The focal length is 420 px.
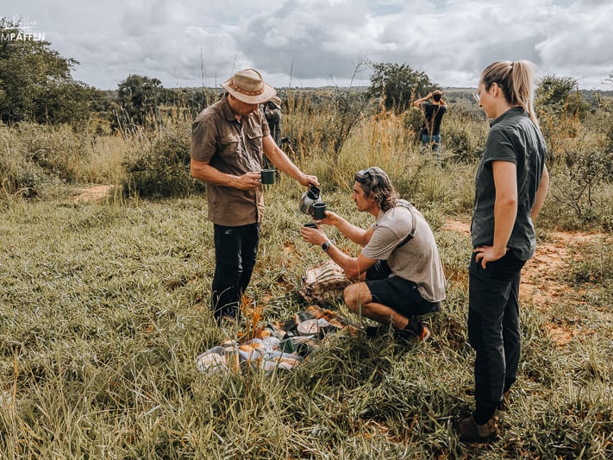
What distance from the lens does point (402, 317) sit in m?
2.80

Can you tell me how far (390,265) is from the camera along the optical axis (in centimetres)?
287

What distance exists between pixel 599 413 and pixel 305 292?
214 centimetres

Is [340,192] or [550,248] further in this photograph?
[340,192]

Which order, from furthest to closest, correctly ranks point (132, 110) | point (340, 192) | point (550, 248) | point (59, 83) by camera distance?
1. point (59, 83)
2. point (132, 110)
3. point (340, 192)
4. point (550, 248)

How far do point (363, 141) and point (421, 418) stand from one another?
5669 mm

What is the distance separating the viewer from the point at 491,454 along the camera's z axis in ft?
6.70

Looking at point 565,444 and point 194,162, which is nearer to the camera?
point 565,444

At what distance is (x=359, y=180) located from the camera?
2.80 metres

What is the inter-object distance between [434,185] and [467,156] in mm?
3976

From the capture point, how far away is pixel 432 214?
5375 mm

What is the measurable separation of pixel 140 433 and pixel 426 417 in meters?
1.48

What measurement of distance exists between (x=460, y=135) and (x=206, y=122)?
362 inches

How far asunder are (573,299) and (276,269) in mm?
2627

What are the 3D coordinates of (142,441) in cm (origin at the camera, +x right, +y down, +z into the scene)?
(-75, 97, 193)

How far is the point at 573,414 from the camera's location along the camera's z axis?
2.12m

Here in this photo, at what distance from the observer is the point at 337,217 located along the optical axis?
122 inches

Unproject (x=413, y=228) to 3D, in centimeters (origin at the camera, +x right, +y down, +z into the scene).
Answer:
(69, -1, 266)

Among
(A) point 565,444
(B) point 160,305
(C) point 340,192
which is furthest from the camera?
(C) point 340,192

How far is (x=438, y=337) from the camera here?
2.88 meters

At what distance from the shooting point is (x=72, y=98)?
81.5 feet

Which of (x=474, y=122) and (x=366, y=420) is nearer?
(x=366, y=420)

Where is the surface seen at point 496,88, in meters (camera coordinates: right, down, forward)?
(0.84, -0.62, 1.83)
